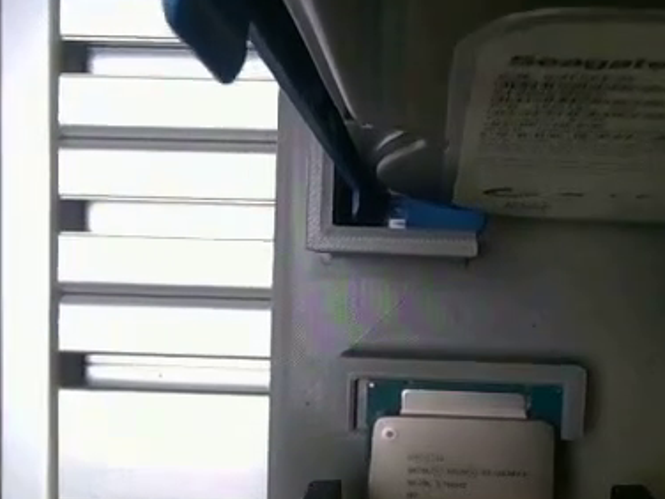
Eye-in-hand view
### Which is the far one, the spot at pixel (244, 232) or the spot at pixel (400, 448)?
spot at pixel (244, 232)

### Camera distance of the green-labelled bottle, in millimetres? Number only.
No green-labelled bottle visible

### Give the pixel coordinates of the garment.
Not in view

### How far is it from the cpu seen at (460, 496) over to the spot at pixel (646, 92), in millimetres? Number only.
115

